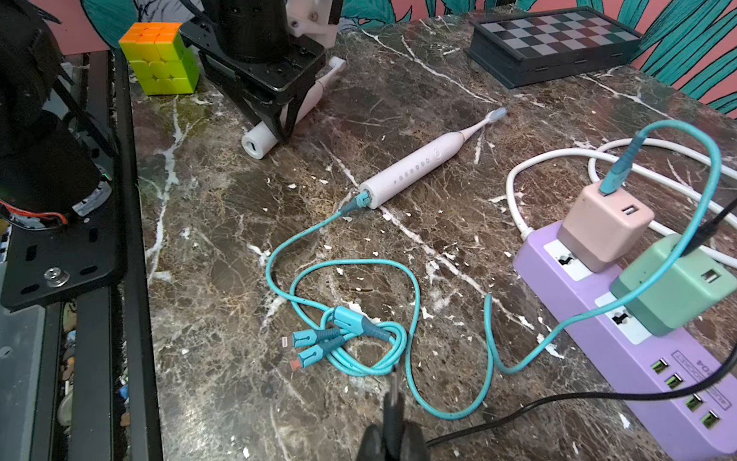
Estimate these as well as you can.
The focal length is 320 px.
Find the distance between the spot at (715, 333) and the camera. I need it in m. That's 0.218 meters.
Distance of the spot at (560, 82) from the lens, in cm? 45.7 centimeters, roughly.
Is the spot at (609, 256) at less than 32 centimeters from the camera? Yes
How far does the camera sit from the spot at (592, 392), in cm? It's 19.1 centimeters away.
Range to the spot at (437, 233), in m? The camera is 0.279 meters from the spot at (437, 233).
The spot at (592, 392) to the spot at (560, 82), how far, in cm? Somewhere around 41.9 centimeters.
